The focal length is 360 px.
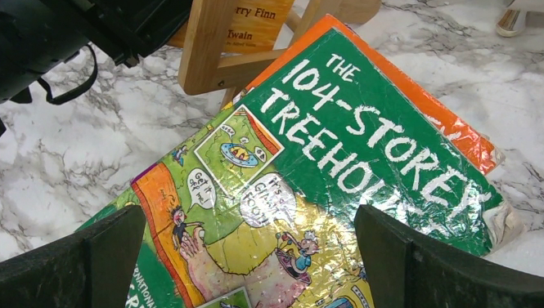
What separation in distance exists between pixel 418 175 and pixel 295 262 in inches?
2.48

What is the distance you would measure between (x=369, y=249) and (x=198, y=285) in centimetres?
8.6

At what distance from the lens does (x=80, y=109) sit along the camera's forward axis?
476 mm

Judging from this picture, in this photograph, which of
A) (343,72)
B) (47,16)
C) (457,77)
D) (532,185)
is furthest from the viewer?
(457,77)

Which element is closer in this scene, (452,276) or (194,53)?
(452,276)

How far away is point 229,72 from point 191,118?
13.4cm

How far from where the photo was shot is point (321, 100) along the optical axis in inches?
6.88

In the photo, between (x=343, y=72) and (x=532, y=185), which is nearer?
(x=343, y=72)

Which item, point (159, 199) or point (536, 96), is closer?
point (159, 199)

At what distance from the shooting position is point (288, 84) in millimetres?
187

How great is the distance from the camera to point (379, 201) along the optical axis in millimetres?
147

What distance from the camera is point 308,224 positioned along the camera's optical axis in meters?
0.156

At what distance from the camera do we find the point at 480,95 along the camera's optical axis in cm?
34.1

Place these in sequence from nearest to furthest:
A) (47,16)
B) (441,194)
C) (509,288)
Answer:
(509,288) → (441,194) → (47,16)

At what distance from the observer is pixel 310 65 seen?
0.608 ft

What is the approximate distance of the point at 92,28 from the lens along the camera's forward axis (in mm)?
240

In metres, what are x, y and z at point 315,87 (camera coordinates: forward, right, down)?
(0.178, 0.021, -0.033)

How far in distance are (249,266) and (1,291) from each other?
10.7 centimetres

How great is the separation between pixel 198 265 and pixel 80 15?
18.2 centimetres

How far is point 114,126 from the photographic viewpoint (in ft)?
1.489

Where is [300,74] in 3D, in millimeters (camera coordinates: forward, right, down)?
(186, 15, -41)

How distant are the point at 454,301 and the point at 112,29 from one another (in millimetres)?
259

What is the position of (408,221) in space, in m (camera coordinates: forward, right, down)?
(0.139, 0.054, 0.027)
